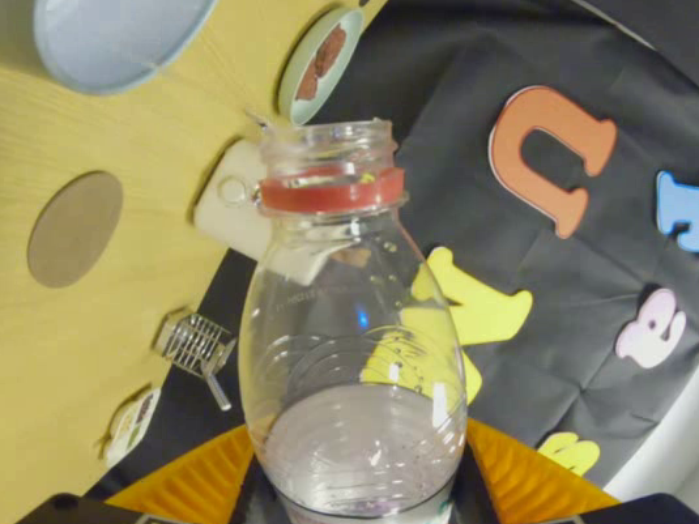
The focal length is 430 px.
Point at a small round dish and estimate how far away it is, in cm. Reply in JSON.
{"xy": [301, 107], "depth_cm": 62.8}
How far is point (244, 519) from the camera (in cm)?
8.3
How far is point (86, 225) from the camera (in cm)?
34.0
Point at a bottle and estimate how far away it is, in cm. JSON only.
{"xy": [353, 392], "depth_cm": 9.3}
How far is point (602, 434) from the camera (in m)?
1.026
